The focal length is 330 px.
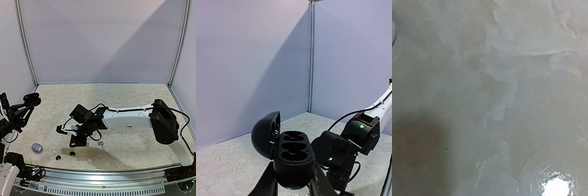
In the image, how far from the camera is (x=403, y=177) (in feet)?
0.430

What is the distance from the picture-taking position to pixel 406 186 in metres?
0.130

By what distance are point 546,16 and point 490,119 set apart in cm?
5.5

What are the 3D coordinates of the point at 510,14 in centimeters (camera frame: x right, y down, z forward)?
(1.0, -3.8, 15.0)

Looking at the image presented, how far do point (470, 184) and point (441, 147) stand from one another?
19 millimetres

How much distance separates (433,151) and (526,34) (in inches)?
2.59

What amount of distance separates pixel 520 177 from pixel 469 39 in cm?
6.4

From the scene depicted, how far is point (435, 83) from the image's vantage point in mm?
141

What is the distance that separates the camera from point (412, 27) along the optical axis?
0.484 feet

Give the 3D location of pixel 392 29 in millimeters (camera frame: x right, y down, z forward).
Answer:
(-43, -31, 140)

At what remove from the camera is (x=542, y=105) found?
139 mm

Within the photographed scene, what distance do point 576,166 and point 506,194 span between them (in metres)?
0.031

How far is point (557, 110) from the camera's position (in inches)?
5.47

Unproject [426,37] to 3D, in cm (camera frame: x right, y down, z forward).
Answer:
(-2.9, -2.8, 14.6)

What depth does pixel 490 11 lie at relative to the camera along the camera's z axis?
0.492 feet

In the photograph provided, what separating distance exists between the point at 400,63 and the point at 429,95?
0.069ft

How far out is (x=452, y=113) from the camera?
13.8cm

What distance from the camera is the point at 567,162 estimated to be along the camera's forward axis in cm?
13.4
